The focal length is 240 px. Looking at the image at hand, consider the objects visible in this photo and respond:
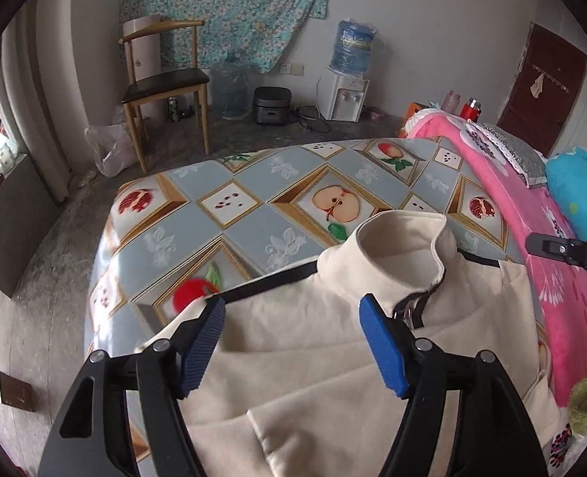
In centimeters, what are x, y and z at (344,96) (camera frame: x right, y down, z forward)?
(35.2, -97.3, 140.5)

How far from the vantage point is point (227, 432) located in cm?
13.1

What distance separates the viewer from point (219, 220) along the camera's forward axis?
0.287 m

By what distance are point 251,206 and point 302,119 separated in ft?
4.601

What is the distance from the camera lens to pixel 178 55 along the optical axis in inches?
42.44

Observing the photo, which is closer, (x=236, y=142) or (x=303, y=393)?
(x=303, y=393)

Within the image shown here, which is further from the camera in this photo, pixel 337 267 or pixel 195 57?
pixel 195 57

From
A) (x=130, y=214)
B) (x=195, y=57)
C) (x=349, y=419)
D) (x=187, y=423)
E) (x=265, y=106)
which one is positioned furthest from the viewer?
(x=265, y=106)

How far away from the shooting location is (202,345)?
81 millimetres

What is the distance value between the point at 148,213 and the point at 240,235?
0.137 m

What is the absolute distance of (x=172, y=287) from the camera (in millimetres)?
225

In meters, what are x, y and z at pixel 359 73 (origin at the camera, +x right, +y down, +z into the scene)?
(0.441, -1.105, 1.284)

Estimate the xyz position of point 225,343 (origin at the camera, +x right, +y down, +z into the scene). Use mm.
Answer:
(-59, 91, 186)

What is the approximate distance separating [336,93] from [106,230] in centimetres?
157.7

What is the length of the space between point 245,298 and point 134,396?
153mm

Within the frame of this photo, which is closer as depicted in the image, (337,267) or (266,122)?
(337,267)

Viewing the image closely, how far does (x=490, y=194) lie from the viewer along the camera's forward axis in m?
0.387

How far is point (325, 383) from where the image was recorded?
0.556ft

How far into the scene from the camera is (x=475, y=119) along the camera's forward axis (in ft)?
2.287

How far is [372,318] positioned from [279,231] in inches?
7.94

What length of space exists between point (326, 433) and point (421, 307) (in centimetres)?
15.7

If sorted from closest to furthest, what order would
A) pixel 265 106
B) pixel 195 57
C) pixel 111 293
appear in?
pixel 111 293 → pixel 195 57 → pixel 265 106

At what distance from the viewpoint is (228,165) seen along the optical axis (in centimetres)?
35.1
